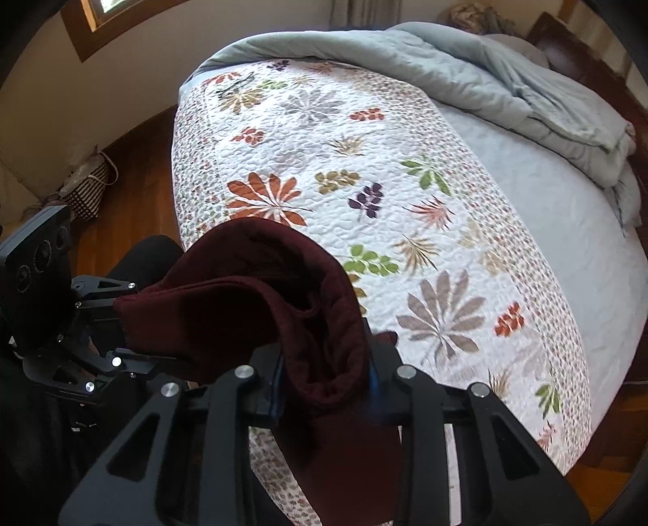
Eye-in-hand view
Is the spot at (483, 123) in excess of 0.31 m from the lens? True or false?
true
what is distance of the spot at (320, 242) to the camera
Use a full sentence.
The spot at (320, 242) appears at a camera distance of 0.453 m.
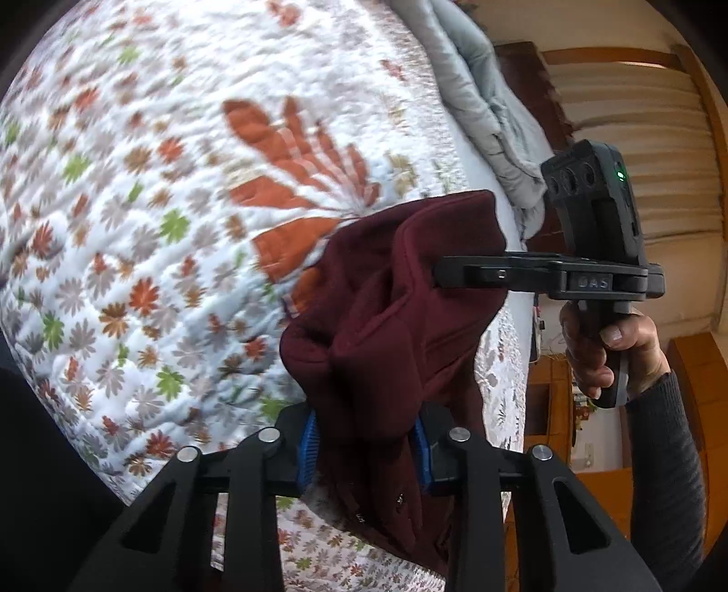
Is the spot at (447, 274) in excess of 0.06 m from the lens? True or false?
true
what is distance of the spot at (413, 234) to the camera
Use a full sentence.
The spot at (413, 234) appears at a camera distance of 0.143 m.
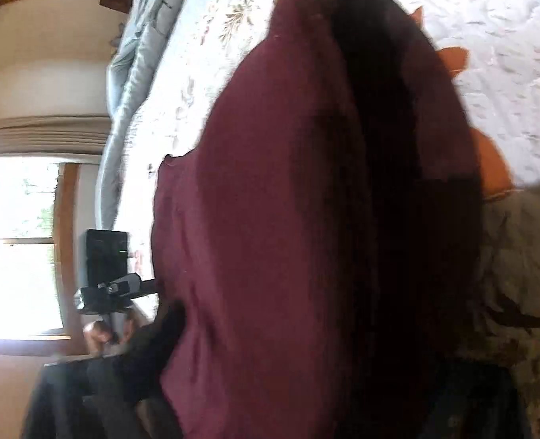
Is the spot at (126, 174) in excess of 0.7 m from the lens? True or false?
true
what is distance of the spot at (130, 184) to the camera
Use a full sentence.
The spot at (130, 184) appears at a camera distance of 0.840 m.
